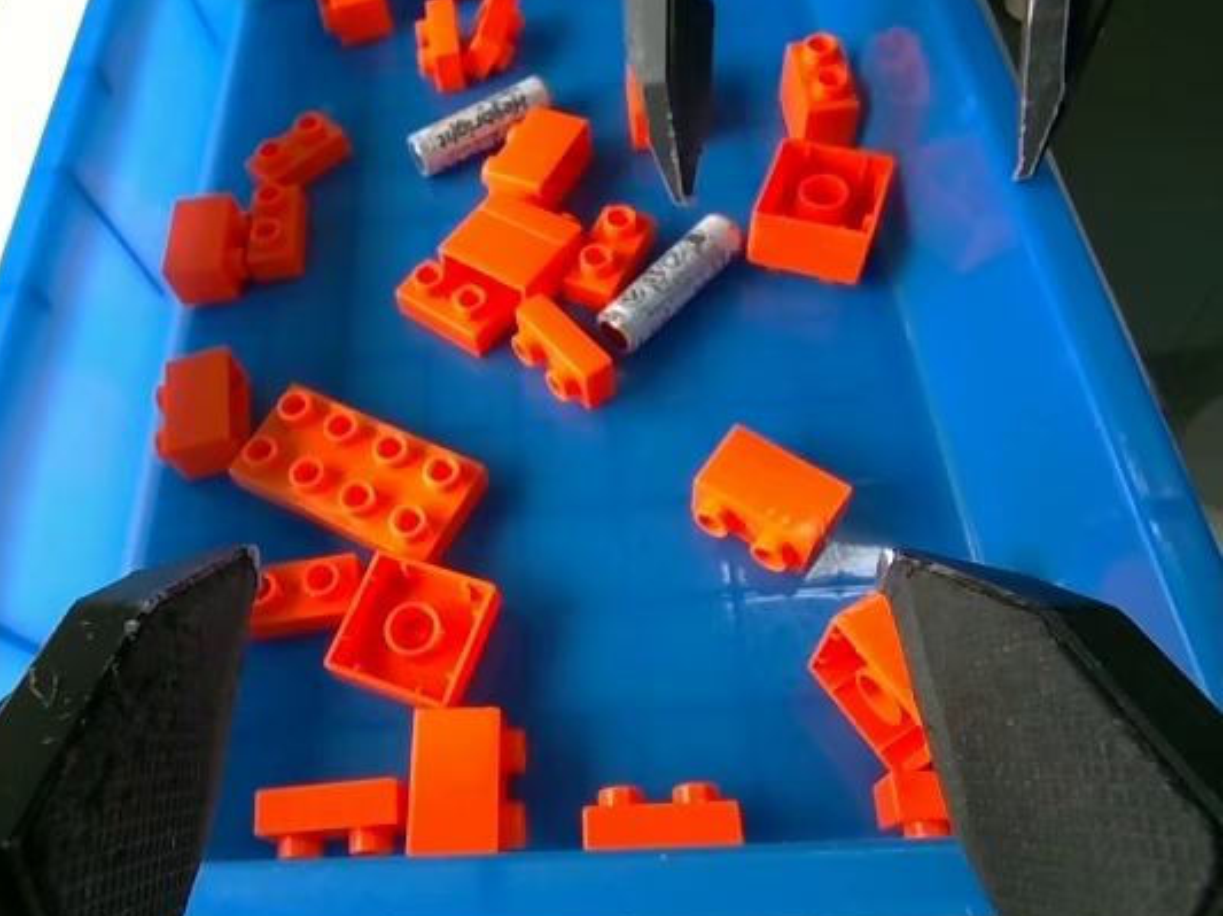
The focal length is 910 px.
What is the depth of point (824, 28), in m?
0.27
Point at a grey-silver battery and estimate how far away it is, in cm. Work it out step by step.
Pixel: (659, 292)
Opposite edges: (607, 341), (733, 223)
Apparent size = sqrt((733 - 607)^2 + (341 - 223)^2) = 173 px
Real size: about 4.5 cm
Depth = focal length * real size / apparent size = 910 * 4.5 / 173 = 23.7 cm
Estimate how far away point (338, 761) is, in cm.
19.3
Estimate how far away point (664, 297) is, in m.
0.23
